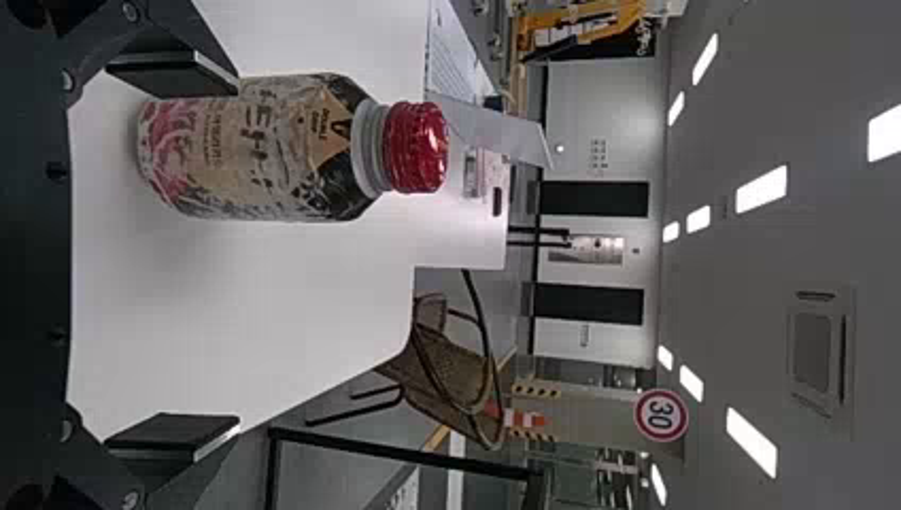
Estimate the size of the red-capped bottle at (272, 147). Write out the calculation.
Physical size: about 13.2 cm
Edges: (139, 147), (447, 147)
Size in pixels = 447 - 139 = 308 px
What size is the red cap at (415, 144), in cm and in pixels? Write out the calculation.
Physical size: about 3.5 cm
Edges: (415, 105), (415, 192)
Size in pixels = 192 - 105 = 87 px
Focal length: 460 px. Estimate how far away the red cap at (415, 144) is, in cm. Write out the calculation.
Distance from the camera = focal length * physical size / size in pixels = 460 * 3.5 / 87 = 18.5 cm
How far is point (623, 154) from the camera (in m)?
8.392
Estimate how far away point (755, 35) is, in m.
4.805
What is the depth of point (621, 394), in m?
6.988
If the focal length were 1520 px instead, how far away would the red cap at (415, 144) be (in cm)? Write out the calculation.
Distance from the camera = focal length * physical size / size in pixels = 1520 * 3.5 / 87 = 61.1 cm
